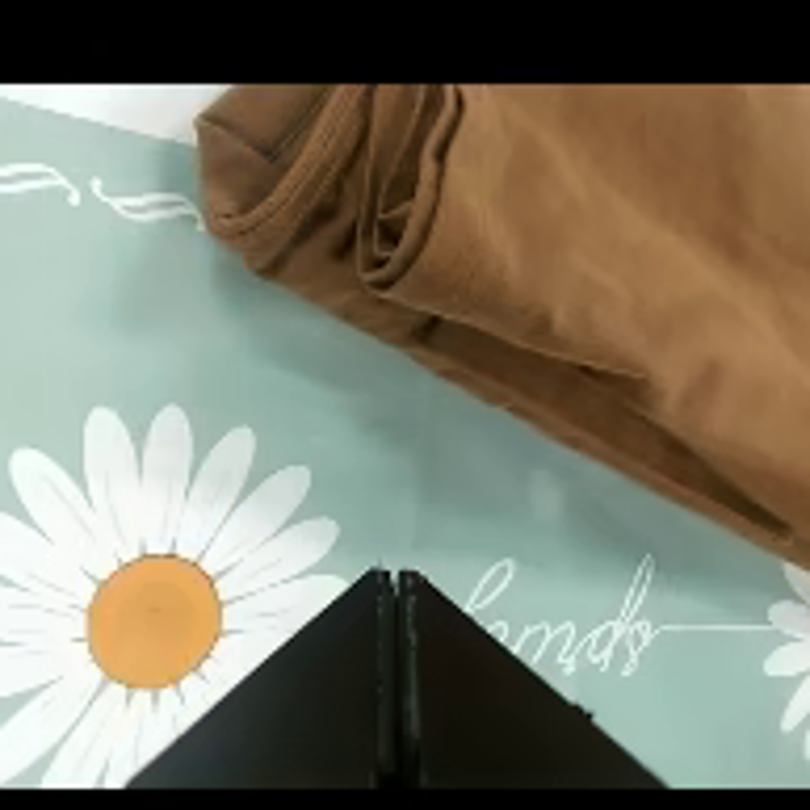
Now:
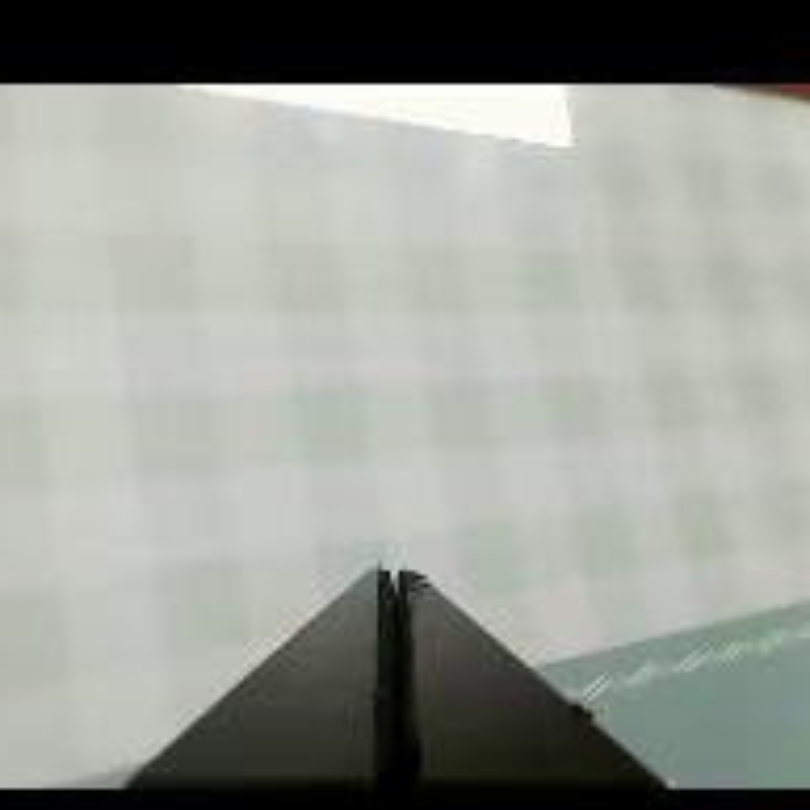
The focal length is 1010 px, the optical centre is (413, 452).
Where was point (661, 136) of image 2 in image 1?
out of view
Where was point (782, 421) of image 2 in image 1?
out of view
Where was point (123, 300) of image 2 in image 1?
out of view
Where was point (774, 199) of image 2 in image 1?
out of view
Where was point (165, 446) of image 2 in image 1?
out of view
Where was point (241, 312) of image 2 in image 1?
out of view
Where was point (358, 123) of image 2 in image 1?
out of view
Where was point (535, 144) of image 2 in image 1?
out of view
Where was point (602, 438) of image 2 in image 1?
out of view
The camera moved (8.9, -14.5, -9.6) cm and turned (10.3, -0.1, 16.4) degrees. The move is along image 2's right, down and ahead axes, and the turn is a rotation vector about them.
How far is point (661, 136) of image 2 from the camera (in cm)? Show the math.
Match in image 1: out of view, so can't triangulate
Depth ~ 64.5 cm
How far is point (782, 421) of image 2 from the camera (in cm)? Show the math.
Match in image 1: out of view, so can't triangulate
Depth ~ 64.1 cm
